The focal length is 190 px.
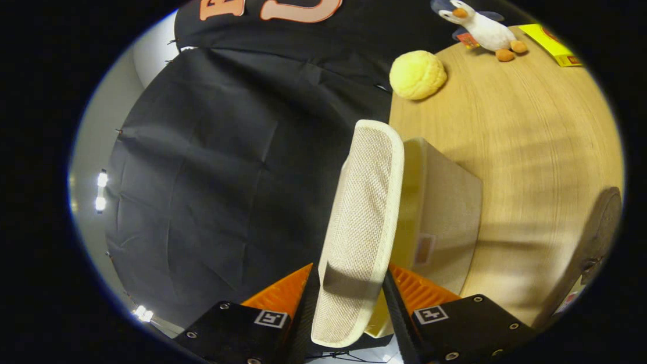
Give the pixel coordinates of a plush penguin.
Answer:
(483, 28)

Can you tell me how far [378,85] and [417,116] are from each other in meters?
0.544

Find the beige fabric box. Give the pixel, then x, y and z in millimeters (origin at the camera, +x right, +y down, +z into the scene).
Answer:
[449, 220], at (146, 51, 185)

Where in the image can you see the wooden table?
[521, 132]

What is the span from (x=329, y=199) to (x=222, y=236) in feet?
1.666

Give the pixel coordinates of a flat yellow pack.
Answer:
[550,44]

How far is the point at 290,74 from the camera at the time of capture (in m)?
0.773

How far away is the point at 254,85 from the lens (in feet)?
2.444

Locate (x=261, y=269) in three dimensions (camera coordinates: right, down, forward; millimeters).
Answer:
(-283, 429, 720)

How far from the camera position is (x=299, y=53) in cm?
71.0

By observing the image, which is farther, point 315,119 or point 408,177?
point 315,119

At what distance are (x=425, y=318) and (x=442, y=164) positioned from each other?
0.189m

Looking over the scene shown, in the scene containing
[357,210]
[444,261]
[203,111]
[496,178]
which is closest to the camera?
[357,210]

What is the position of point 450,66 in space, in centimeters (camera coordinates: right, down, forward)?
(32.8, -37.0, 33.8)

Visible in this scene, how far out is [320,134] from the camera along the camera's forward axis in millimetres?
848

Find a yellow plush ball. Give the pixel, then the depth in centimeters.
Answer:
(417, 74), 34.7 centimeters

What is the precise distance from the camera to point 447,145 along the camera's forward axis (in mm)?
336

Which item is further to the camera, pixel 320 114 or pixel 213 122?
pixel 320 114

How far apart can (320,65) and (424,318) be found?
1.015 m

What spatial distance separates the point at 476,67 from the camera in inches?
10.01

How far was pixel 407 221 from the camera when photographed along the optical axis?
16.6 centimetres

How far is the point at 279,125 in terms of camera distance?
787mm
